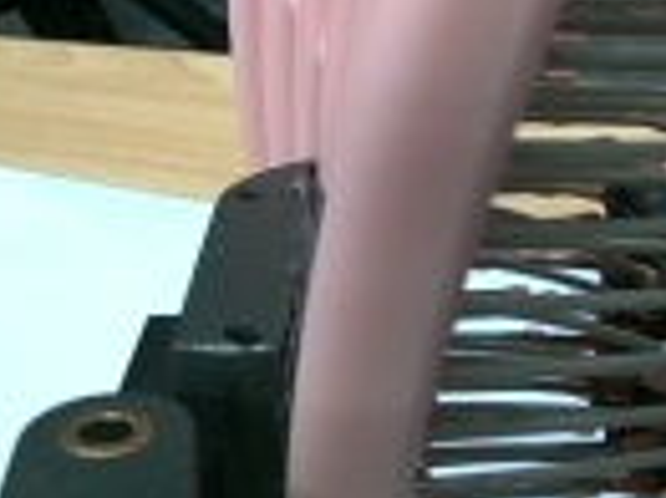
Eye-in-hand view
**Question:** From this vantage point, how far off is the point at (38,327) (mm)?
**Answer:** About 360 millimetres.

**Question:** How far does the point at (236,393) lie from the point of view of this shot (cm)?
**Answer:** About 7.7 centimetres.

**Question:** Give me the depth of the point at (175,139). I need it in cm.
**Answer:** About 44.2 centimetres.

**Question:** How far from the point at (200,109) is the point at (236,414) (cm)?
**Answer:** About 38.5 centimetres.

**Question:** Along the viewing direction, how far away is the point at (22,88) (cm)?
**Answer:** About 50.5 centimetres.

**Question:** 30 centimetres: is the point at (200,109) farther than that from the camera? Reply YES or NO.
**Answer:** YES.

